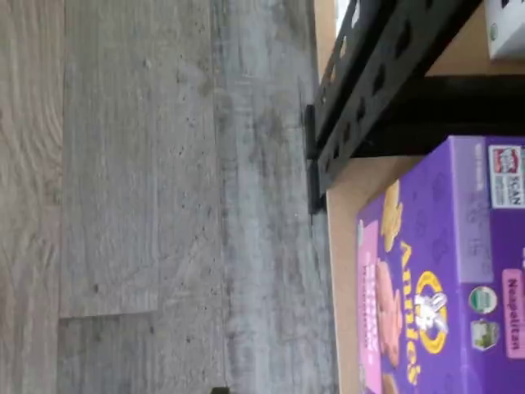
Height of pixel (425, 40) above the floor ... 0.29 metres.
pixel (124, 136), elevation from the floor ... 0.00 metres.
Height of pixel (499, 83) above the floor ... 0.14 metres.
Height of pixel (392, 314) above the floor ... 0.19 metres.
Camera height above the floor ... 0.45 metres.
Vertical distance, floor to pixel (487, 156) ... 0.28 metres.
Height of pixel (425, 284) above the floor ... 0.24 metres.
